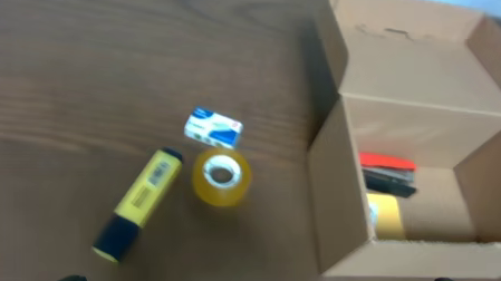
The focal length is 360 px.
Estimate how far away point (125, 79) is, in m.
0.400
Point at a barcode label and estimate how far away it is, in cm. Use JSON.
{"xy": [162, 166], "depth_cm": 34.1}
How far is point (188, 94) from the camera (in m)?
0.409
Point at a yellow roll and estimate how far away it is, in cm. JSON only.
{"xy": [222, 170], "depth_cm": 36.4}
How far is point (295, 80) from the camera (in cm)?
45.6
